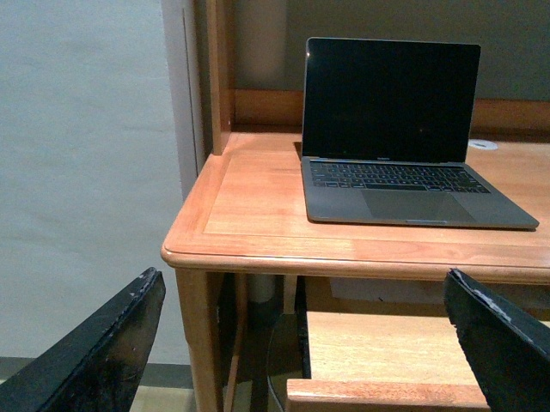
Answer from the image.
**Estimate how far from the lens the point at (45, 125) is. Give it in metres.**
0.600 metres

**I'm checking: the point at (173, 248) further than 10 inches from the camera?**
yes

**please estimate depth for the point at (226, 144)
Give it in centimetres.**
67.3 centimetres

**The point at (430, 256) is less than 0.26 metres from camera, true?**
no

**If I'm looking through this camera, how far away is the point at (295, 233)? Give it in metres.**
0.410 metres

